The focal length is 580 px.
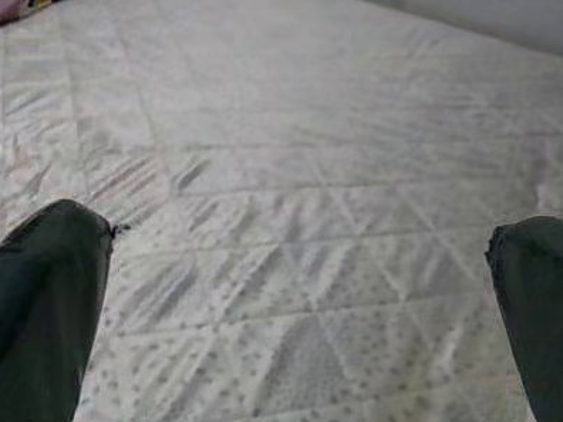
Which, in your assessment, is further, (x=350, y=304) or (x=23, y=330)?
(x=350, y=304)

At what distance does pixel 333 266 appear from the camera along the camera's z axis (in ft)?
2.050

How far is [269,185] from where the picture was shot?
0.722 meters

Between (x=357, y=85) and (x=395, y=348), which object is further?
(x=357, y=85)

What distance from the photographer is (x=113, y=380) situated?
0.476 metres

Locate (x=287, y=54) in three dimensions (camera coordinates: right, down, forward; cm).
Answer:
(1.1, -28.1, 104.2)

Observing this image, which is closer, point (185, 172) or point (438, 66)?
point (185, 172)

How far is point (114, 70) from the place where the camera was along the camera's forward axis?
0.911m

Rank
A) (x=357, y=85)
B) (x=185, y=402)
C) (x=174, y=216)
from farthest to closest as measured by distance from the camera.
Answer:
(x=357, y=85) > (x=174, y=216) > (x=185, y=402)

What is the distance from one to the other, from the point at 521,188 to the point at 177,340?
527mm

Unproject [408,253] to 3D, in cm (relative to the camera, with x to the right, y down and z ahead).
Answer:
(14.3, 4.8, 66.1)

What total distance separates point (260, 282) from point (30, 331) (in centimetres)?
52.7

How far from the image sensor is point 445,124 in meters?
0.916

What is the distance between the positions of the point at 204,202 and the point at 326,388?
0.897 ft

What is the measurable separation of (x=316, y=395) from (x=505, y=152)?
0.538m

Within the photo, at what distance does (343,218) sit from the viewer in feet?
2.270

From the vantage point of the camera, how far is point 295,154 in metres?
0.786

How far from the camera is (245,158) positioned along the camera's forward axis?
0.763 m

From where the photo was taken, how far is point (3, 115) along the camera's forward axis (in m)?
0.768

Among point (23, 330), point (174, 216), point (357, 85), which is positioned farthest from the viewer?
point (357, 85)

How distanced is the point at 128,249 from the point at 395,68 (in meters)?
0.659

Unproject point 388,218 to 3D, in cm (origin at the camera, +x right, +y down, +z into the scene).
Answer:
(12.9, 0.9, 70.5)

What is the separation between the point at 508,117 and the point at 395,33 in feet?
1.120
